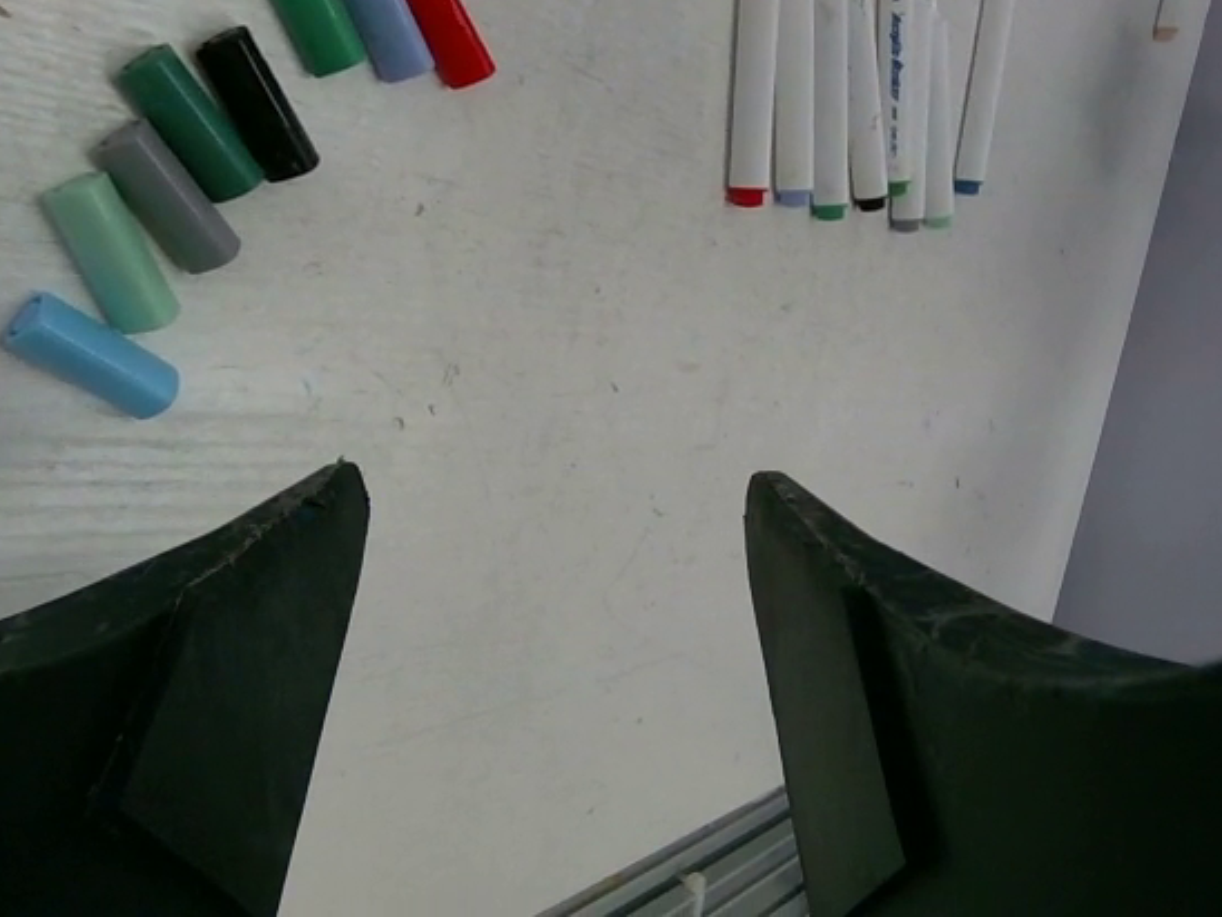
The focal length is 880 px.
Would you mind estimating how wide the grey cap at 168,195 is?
The grey cap at 168,195 has a width of 1.3 cm.

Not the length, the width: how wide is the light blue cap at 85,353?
The width of the light blue cap at 85,353 is 1.3 cm.

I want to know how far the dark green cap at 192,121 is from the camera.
The dark green cap at 192,121 appears at a camera distance of 16.9 cm.

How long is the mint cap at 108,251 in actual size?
Based on the photo, the length of the mint cap at 108,251 is estimated at 3.2 cm.

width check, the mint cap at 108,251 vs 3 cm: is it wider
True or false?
false

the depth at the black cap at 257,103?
From the viewpoint of this photo, the black cap at 257,103 is 17.8 cm away.

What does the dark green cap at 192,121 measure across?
The real width of the dark green cap at 192,121 is roughly 1.3 cm.

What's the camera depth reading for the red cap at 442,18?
The estimated depth of the red cap at 442,18 from the camera is 20.3 cm.

